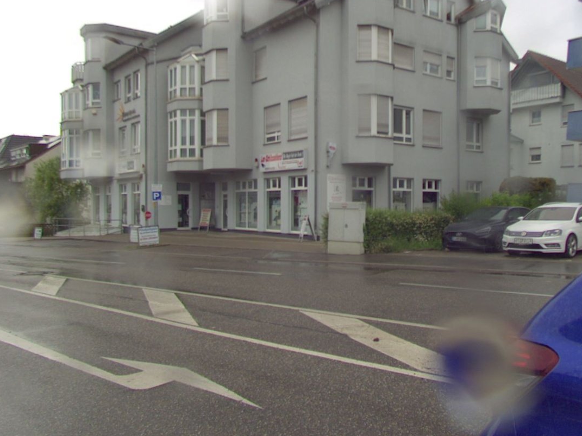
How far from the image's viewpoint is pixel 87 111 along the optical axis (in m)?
33.4

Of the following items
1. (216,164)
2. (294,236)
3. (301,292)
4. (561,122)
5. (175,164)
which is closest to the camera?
(301,292)

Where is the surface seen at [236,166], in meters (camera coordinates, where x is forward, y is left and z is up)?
(25.62, 2.56, 2.37)

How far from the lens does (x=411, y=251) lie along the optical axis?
16944 mm

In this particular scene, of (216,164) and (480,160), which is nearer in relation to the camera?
(216,164)

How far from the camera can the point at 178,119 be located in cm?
2738

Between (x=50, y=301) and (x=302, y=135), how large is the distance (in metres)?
15.0

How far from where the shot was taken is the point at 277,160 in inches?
947

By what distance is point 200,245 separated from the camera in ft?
74.0

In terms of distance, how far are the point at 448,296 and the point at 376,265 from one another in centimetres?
800

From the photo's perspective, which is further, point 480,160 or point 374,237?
point 480,160

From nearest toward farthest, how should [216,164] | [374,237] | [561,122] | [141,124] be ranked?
[374,237]
[216,164]
[141,124]
[561,122]

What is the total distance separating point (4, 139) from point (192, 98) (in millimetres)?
59274

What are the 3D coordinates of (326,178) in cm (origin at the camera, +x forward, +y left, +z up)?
(2206, -146, 156)

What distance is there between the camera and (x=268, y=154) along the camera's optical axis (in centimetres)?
2507

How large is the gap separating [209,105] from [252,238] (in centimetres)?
659

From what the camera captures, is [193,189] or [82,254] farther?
[193,189]

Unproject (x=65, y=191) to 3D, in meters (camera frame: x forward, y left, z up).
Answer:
(40.36, 16.48, 1.89)

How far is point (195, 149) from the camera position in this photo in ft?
89.6

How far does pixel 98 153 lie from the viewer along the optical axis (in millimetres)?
33258

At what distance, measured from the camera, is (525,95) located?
38681mm

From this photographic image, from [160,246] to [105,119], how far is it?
45.2 feet

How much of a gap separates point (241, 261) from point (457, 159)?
605 inches
